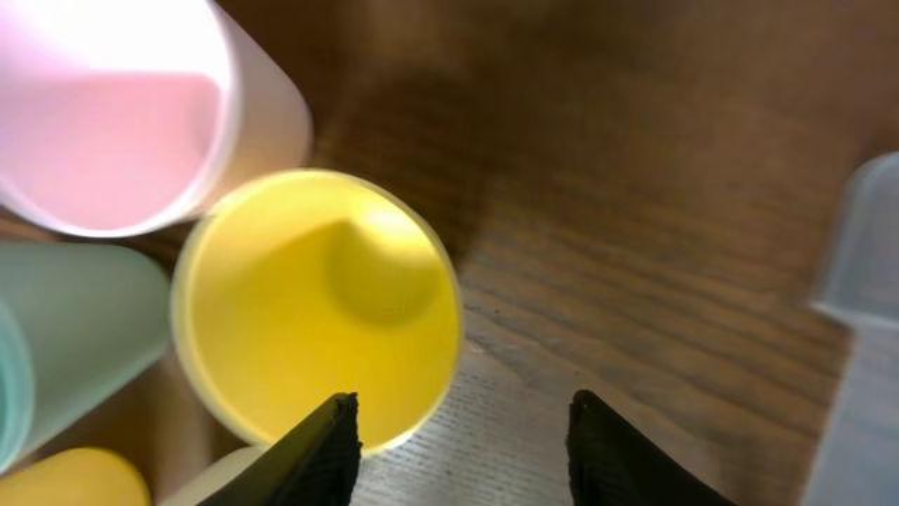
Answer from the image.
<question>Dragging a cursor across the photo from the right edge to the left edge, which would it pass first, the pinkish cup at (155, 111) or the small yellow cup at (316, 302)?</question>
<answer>The small yellow cup.</answer>
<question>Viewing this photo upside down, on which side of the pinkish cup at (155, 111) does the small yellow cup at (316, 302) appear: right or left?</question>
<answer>Left.</answer>
